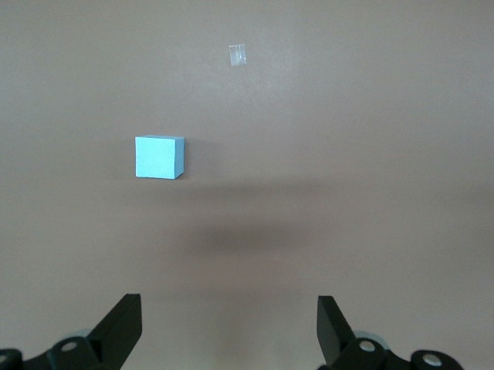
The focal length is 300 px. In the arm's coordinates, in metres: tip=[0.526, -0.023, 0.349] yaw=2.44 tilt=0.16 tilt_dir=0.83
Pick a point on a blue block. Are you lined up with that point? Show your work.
Blue block: pixel (158, 153)
Spot straight below the gripper: (244, 173)
Gap right in the image ≈ -0.126 m
Gap up in the image ≈ 0.043 m
Image right, in the arm's axes = (cos(yaw), sin(yaw)) = (cos(2.44), sin(2.44)) = (-0.764, 0.645)
Image up, in the arm's axes = (-sin(yaw), cos(yaw)) = (-0.645, -0.764)
Move = gap right · image right + gap up · image up = -0.126 · (-0.764, 0.645) + 0.043 · (-0.645, -0.764) = (0.069, -0.114) m
Goal = tip + move = (0.526, -0.023) + (0.069, -0.114) = (0.595, -0.137) m
Distance to move = √(0.069² + (-0.114)²) = 0.133 m
Lined up (within 0.02 m)? 0.133 ≥ 0.02, so no
